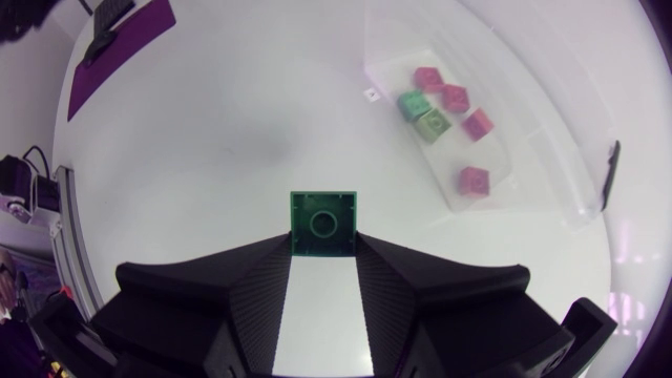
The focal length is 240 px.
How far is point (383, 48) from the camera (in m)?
0.226
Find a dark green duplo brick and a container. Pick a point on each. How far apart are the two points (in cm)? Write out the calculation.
Dark green duplo brick: at (323, 223), depth ≈ 10.7 cm
Container: at (525, 148), depth ≈ 10.6 cm
Difference across the image ≈ 12.6 cm
Depth difference = 10.7 - 10.6 = 0.1 cm
Total distance = sqrt(difference across the image^2 + depth difference^2) = sqrt(12.6^2 + 0.1^2) = 12.6 cm
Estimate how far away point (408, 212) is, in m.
0.248
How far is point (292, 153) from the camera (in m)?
0.264
